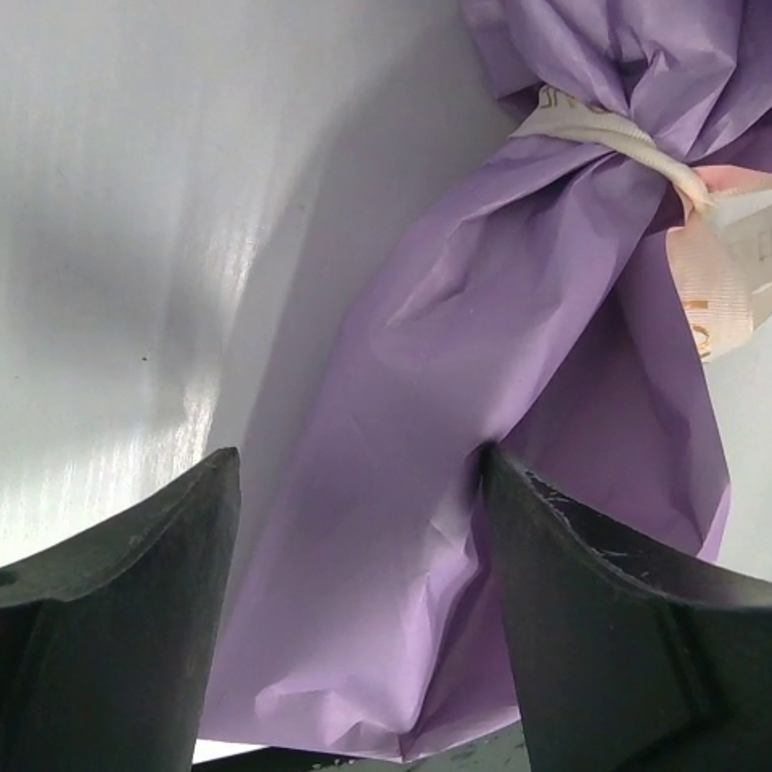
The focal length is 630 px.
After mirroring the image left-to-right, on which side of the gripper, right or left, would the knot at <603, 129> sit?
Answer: left
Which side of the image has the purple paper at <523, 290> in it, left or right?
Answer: right
